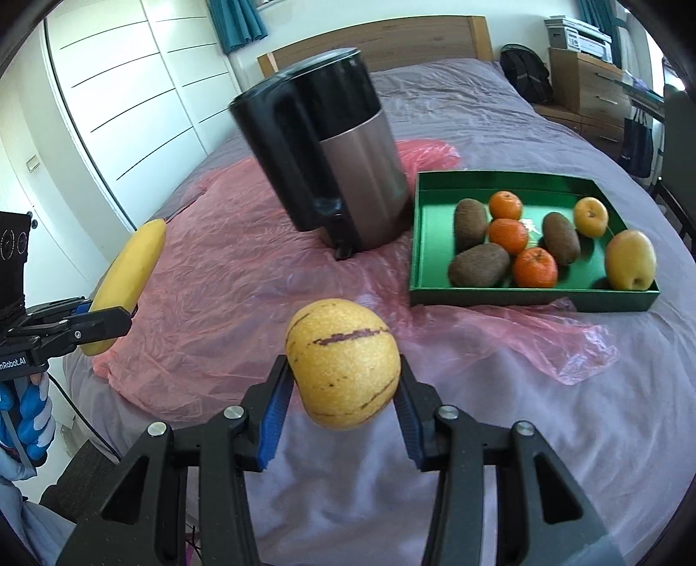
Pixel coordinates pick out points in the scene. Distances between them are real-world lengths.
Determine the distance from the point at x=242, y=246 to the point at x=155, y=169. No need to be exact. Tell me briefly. approx 1146 mm
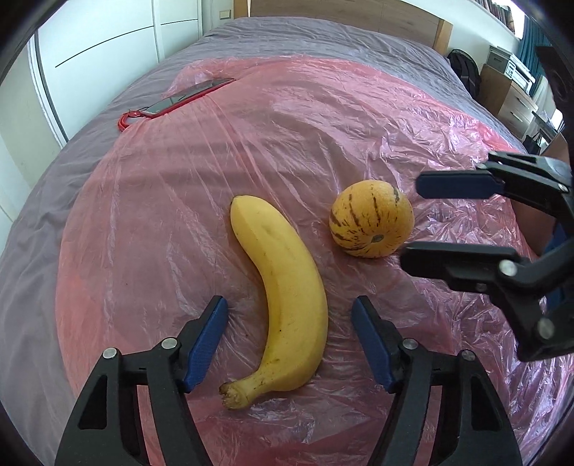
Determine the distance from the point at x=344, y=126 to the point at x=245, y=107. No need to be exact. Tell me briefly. approx 105 mm
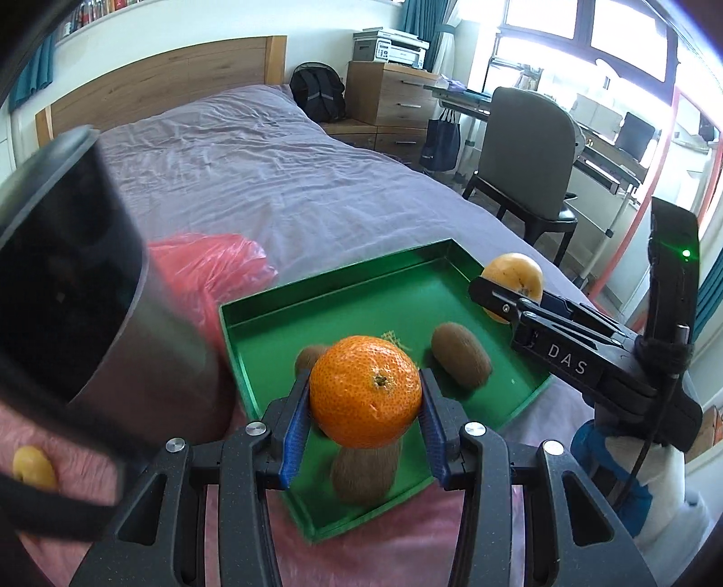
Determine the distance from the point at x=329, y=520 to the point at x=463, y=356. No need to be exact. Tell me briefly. approx 178 mm
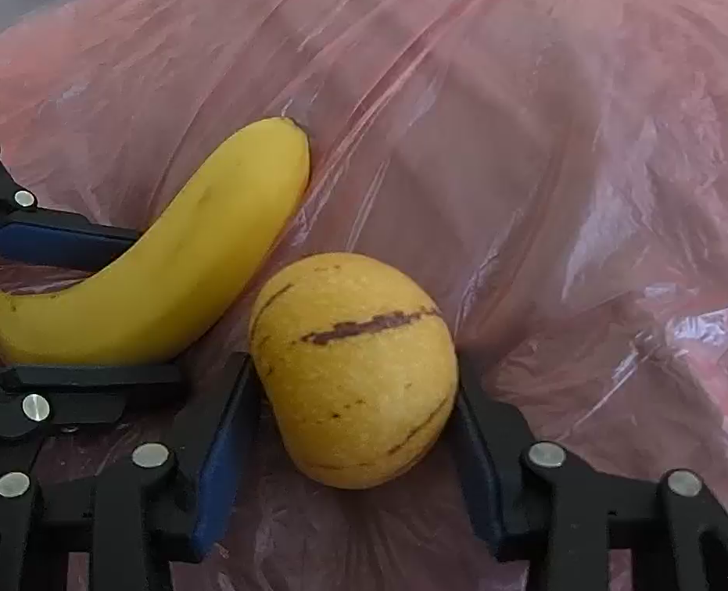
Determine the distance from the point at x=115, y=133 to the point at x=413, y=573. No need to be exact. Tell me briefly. approx 168 mm
